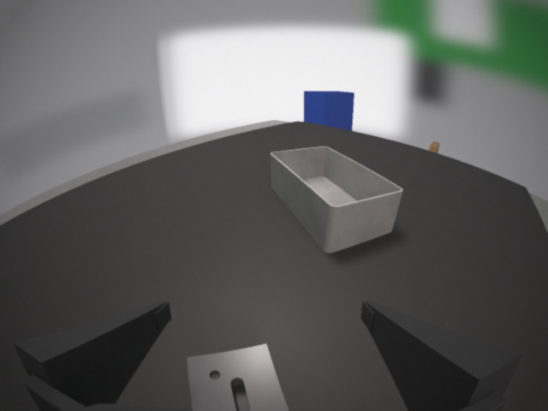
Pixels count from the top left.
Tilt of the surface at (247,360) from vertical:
90°
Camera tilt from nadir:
60°
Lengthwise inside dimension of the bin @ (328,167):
21cm
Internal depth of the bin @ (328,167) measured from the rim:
7cm
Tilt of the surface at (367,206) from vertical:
0°
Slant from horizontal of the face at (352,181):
90°
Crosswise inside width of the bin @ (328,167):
12cm
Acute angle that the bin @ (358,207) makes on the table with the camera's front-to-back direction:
19°
